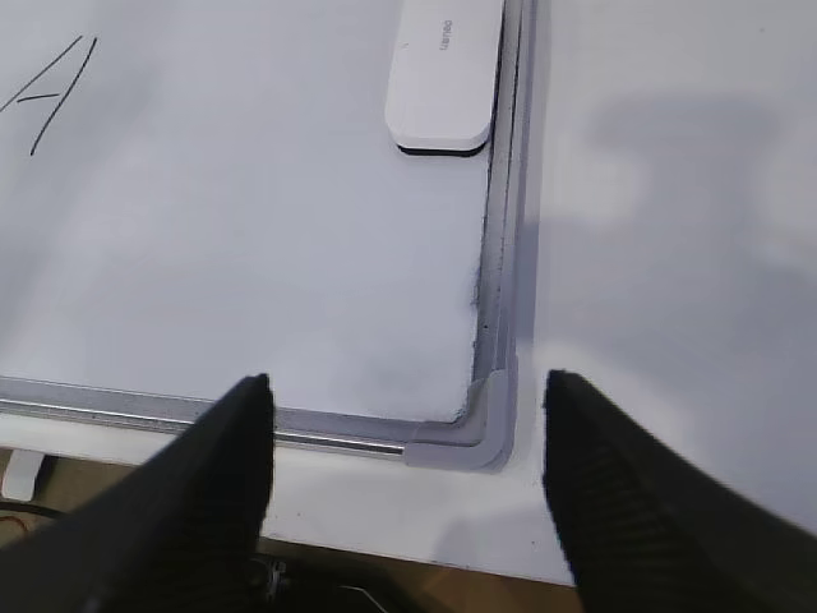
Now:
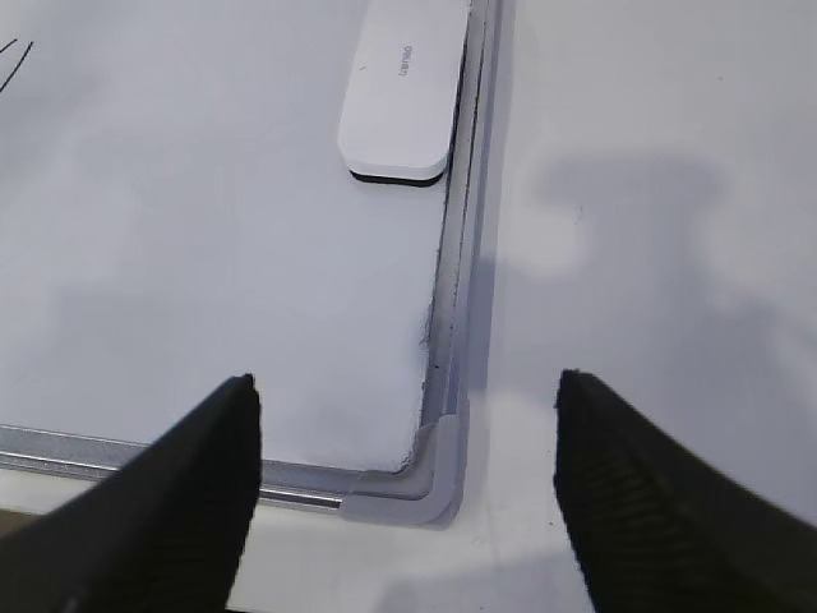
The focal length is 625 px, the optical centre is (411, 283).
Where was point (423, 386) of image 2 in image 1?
[473, 344]
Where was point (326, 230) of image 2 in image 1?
[377, 202]
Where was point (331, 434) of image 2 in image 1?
[390, 390]
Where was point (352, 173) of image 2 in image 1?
[399, 146]
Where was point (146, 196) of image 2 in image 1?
[211, 178]
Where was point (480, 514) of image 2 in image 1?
[530, 459]
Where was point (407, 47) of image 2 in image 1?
[447, 22]
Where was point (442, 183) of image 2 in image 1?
[485, 152]
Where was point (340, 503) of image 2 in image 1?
[402, 450]
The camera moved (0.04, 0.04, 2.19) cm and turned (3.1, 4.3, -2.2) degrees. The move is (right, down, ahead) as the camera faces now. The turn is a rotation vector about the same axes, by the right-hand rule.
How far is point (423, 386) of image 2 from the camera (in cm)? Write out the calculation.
Same point in image 1: (473, 344)
Lens distortion: small
Without the rotation = (473, 344) rotated by (-3.1, -4.3, 2.2) degrees = (423, 379)
Disparity in y = 379 − 386 = -7 px, too small to triangulate
Estimated depth ≈ 29.3 cm
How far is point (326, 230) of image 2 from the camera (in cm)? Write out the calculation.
Same point in image 1: (377, 202)
Lens distortion: small
Without the rotation = (377, 202) rotated by (-3.1, -4.3, 2.2) degrees = (332, 234)
Disparity in x = 332 − 326 = 6 px, too small to triangulate
Estimated depth ≈ 34.0 cm
